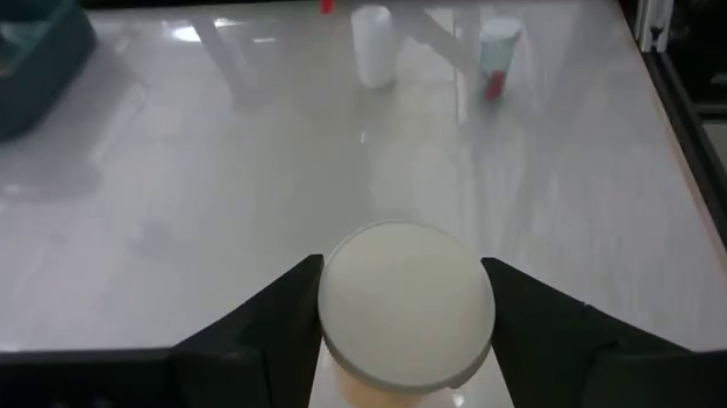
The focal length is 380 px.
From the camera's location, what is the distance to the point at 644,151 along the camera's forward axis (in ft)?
0.875

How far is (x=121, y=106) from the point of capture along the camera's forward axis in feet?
1.218

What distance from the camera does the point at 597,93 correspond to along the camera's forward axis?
30.3cm

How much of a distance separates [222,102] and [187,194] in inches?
4.11

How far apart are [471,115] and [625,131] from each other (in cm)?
11.4

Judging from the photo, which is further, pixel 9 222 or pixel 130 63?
pixel 130 63

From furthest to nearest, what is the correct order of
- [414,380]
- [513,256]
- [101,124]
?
1. [101,124]
2. [513,256]
3. [414,380]

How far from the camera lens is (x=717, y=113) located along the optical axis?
1.523ft

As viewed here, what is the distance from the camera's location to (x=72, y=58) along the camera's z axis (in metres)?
0.404

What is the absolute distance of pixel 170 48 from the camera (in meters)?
0.417

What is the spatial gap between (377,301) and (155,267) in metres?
0.228

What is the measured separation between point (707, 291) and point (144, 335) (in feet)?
1.110

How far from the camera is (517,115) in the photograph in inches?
11.83

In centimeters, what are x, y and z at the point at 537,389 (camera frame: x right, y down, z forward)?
(3.6, 3.8, 7.5)

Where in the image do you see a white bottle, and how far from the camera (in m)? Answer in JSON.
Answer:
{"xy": [372, 47], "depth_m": 0.306}

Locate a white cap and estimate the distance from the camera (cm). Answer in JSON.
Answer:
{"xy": [332, 308], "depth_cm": 9.3}

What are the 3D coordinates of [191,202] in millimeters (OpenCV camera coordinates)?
(-133, -1, 293)

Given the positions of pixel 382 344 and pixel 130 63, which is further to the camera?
pixel 130 63

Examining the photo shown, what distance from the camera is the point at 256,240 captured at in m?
0.267
